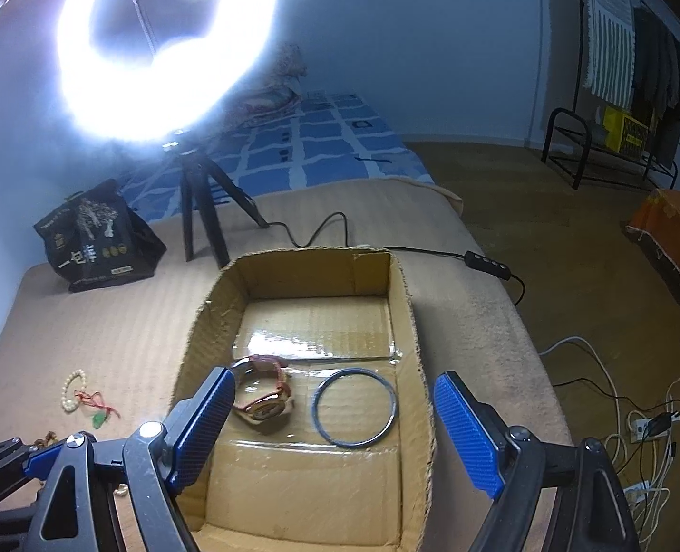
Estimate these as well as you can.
### Length of the straight line joining the shallow cardboard box near (407, 324) and the black tripod near (205, 211), in cm? Reply in plain English.
Between the shallow cardboard box near (407, 324) and the black tripod near (205, 211), the distance is 25.0 cm.

### Estimate depth: the black printed bag near (96, 236). (Unit: cm) Reply in plain English.
By my estimate, the black printed bag near (96, 236) is 33.5 cm from the camera.

### Distance of the shallow cardboard box near (407, 324) from the lens, in cm? Reply in plain English.
The range from the camera to the shallow cardboard box near (407, 324) is 22.2 cm.

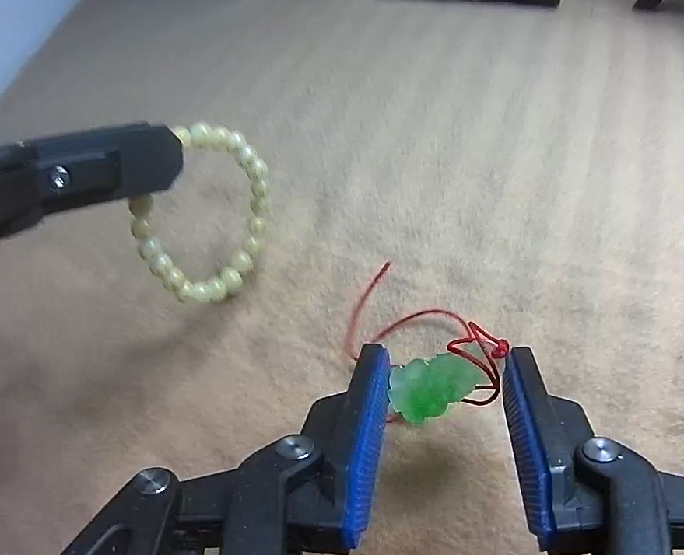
### Length of the straight line joining the green jade pendant near (432, 389) and point (222, 478), in cm? Reply in plain English.
Between the green jade pendant near (432, 389) and point (222, 478), the distance is 6.1 cm.

### Estimate depth: the green jade pendant near (432, 389). (Unit: cm) Reply in plain English.
By my estimate, the green jade pendant near (432, 389) is 12.2 cm from the camera.

### Distance of point (430, 108) from the lens, in cm? Reply in plain English.
The range from the camera to point (430, 108) is 21.2 cm.

